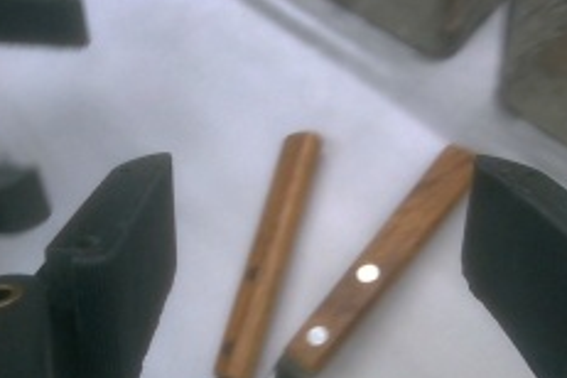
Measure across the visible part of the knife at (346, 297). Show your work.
Physical span ~ 1.3 cm
Edges: (335, 288), (367, 313)
Span in pixels = sqrt((367 - 335)**2 + (313 - 288)**2) = 41 px
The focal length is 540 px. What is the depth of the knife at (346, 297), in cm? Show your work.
Distance = focal length * physical span / span in pixels = 540 * 1.3 / 41 = 17.1 cm
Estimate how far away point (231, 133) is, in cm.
24.1
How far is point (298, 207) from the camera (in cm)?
20.4
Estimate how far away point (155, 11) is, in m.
0.29
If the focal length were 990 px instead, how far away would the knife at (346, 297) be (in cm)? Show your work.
Distance = focal length * physical span / span in pixels = 990 * 1.3 / 41 = 31.4 cm
